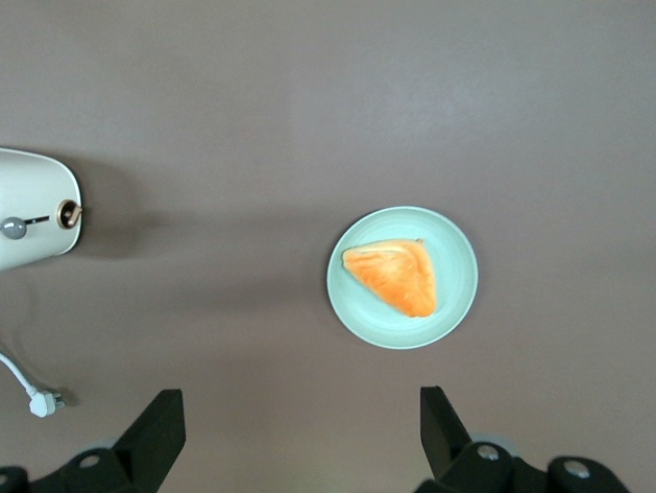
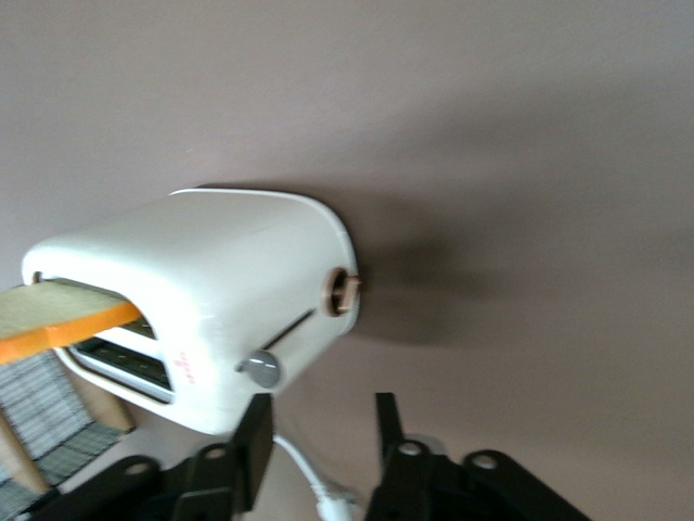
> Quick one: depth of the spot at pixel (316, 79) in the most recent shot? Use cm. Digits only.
31.1
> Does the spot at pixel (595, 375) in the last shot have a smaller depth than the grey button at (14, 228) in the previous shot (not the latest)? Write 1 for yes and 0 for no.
1
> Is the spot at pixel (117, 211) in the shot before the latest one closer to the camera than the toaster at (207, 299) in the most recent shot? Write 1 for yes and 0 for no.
0
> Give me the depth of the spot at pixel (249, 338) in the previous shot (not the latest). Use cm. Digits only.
58.5
